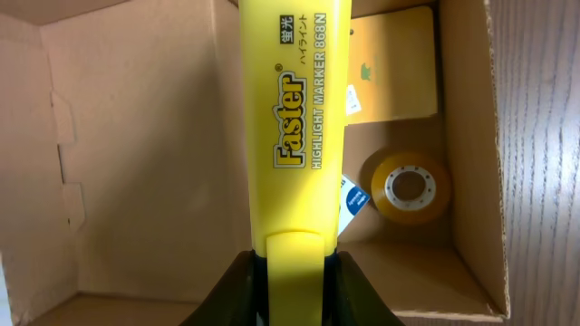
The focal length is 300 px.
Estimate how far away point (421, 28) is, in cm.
21.4
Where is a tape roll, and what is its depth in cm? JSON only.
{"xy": [410, 185], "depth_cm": 22.6}
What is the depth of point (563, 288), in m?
0.21
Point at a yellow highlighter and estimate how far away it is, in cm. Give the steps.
Pixel: (294, 136)
Edges: (247, 163), (341, 163)
Span in the image = 341 − 247 = 94 px
Actual span ≈ 2.3 cm
Depth = focal length × actual span ÷ span in the image = 300 × 2.3 ÷ 94 = 7.3 cm
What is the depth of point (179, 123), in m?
0.18
